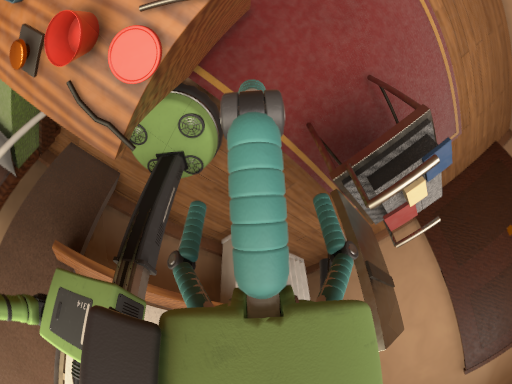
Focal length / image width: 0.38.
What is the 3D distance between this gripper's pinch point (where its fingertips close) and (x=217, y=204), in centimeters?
158.5

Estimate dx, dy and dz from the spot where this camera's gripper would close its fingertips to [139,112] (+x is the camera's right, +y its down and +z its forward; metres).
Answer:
(-0.250, -0.158, 0.212)

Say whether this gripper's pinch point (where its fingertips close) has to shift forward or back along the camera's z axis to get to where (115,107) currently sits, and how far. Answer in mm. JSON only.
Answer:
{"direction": "forward", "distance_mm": 151}

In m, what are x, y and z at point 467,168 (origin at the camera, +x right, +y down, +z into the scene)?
(2.634, -0.293, 1.396)

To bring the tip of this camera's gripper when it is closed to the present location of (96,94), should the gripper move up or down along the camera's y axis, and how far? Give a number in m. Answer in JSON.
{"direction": "up", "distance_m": 0.175}

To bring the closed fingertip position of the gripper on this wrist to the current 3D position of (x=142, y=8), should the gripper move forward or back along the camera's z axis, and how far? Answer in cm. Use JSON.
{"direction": "forward", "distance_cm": 2.9}

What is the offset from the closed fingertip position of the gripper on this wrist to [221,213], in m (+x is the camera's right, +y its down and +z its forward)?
(-0.317, 0.209, 1.637)

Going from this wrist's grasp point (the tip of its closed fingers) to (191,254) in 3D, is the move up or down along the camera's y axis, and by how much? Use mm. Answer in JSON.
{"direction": "down", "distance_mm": 53}

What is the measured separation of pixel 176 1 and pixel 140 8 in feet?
0.190

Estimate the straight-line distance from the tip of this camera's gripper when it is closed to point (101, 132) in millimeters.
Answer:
397

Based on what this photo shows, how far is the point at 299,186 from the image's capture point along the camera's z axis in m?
1.556

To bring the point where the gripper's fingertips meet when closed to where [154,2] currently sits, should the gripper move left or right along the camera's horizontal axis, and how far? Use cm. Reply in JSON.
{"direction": "left", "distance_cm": 14.8}

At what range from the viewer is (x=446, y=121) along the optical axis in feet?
3.340

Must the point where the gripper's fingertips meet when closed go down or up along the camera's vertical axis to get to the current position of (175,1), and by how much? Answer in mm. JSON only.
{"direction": "up", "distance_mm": 258}

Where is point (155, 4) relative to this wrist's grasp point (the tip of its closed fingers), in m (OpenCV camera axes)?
(-0.146, -0.258, 0.029)

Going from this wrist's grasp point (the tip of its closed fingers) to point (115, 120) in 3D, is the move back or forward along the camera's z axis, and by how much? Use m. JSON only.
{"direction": "forward", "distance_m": 0.170}

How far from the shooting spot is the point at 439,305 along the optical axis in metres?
1.193

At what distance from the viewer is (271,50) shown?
0.813 metres
